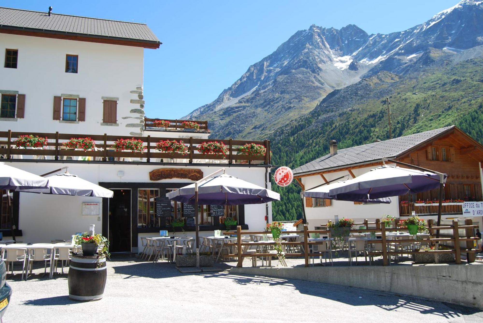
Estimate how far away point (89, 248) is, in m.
6.984
